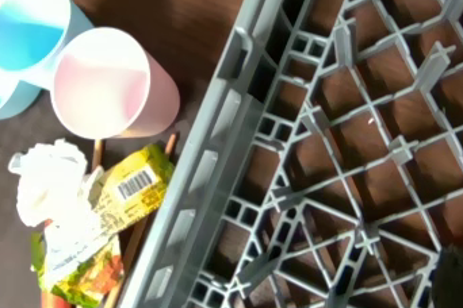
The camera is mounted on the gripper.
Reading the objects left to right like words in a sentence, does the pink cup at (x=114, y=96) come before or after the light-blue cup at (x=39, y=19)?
after
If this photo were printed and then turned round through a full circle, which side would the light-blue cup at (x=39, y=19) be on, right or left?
left
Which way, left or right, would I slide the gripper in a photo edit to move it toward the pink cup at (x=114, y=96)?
left
